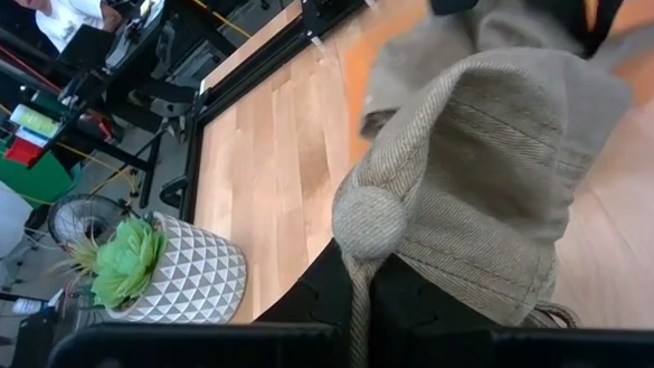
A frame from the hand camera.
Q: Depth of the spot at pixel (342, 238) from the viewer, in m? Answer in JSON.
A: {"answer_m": 0.085}
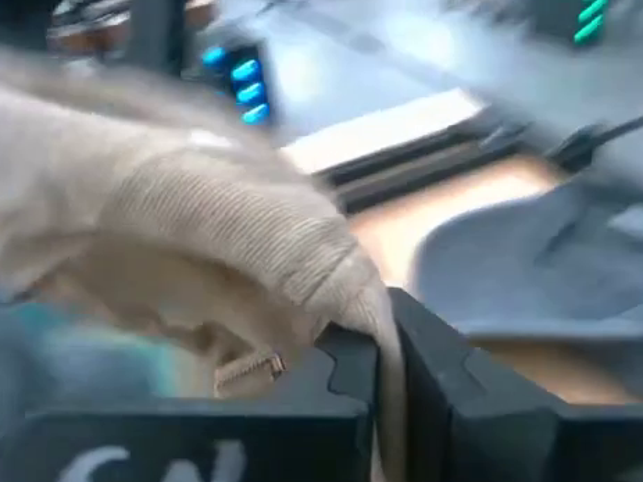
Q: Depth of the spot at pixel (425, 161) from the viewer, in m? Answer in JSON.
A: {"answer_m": 0.524}
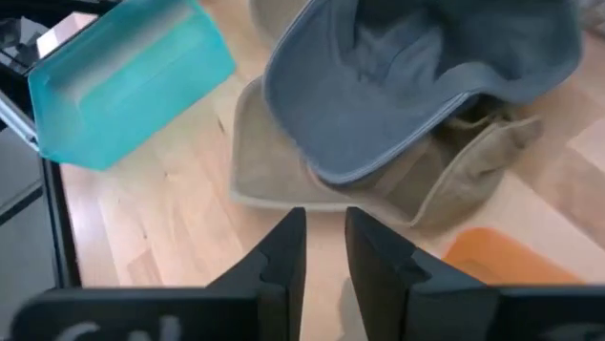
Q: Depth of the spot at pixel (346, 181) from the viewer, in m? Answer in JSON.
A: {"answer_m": 0.264}
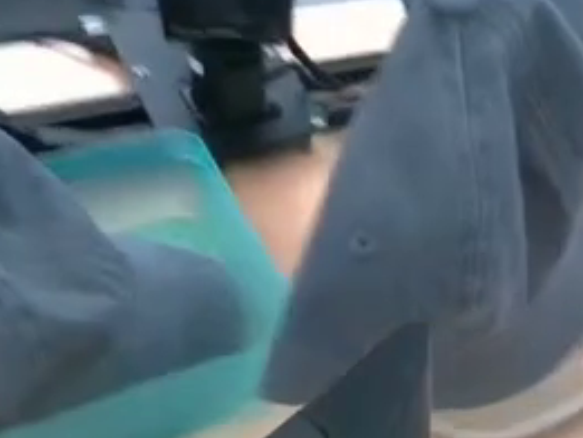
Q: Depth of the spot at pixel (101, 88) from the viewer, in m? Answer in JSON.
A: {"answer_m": 0.642}
